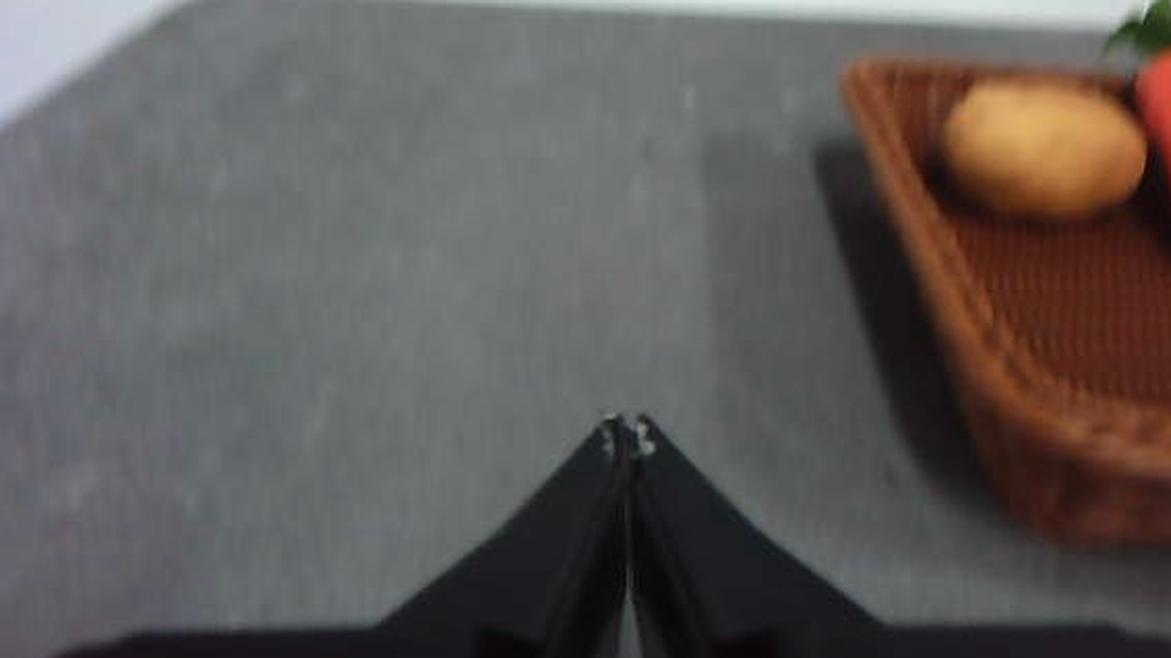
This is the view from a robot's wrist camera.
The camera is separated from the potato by 396 mm.
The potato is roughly 84 mm across.
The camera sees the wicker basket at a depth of 346 mm.
